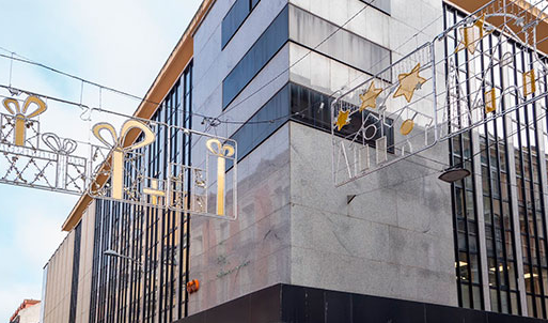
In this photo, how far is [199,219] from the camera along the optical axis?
2280cm

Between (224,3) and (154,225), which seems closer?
(224,3)

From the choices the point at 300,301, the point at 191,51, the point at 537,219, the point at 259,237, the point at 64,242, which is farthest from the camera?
the point at 64,242

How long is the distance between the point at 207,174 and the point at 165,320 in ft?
28.4

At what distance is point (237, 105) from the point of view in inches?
837

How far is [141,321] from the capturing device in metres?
30.9

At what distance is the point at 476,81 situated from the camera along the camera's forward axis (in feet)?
76.8

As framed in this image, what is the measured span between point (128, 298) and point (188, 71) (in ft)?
44.2

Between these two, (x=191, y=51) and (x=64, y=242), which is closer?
(x=191, y=51)

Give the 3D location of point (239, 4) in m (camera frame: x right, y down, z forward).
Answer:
(-1.24, -5.68, 22.39)

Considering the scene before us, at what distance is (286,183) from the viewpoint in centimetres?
1713

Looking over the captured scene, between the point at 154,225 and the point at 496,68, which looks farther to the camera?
the point at 154,225

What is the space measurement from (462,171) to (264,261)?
19.8ft

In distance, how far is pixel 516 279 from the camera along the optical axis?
21422mm

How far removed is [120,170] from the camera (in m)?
12.3

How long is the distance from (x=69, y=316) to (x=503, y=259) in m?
40.0

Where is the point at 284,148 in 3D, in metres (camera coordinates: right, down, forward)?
(0.31, -0.38, 17.61)

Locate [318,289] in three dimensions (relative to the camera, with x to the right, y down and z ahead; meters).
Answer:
(1.14, 3.24, 15.36)

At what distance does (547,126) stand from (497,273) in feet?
26.2

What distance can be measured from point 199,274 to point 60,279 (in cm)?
4182

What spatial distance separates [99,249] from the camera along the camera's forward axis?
44129 mm

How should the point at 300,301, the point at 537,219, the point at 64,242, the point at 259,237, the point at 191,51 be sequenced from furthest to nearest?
the point at 64,242
the point at 191,51
the point at 537,219
the point at 259,237
the point at 300,301

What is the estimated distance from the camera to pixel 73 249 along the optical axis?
5395cm
